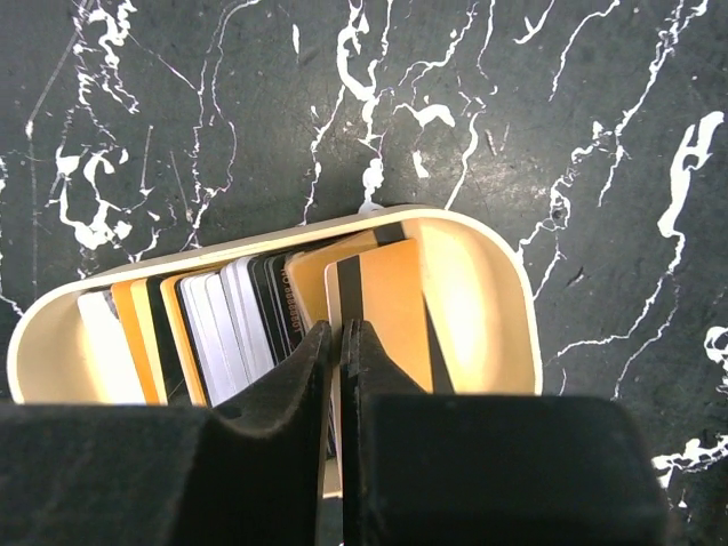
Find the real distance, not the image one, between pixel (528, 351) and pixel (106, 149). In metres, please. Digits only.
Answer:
0.187
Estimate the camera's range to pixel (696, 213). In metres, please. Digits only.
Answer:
0.189
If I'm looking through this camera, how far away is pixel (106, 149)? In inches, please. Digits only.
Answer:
7.3
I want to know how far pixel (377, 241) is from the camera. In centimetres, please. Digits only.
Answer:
15.9
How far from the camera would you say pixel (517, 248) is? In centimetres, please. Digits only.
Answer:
19.3
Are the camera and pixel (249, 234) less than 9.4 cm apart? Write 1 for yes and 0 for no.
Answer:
0
